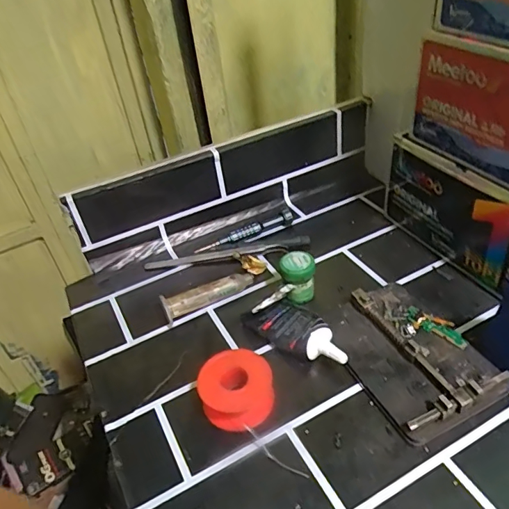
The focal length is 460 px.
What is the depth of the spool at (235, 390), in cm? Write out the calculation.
Edges: (235, 349), (235, 432)
Real span ≈ 6.1 cm
Apparent span = 432 − 349 = 83 px
Distance from the camera = focal length × real span / apparent span = 460 × 6.1 / 83 = 33.8 cm
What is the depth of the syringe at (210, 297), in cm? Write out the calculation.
Edges: (164, 312), (254, 280)
Real span ≈ 8.9 cm
Apparent span = √((254 − 164)² + (312 − 280)²) = 96 px
Distance from the camera = focal length × real span / apparent span = 460 × 8.9 / 96 = 42.6 cm
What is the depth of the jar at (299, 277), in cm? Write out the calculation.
Edges: (297, 251), (297, 304)
Real span ≈ 4.8 cm
Apparent span = 304 − 251 = 53 px
Distance from the camera = focal length × real span / apparent span = 460 × 4.8 / 53 = 41.7 cm
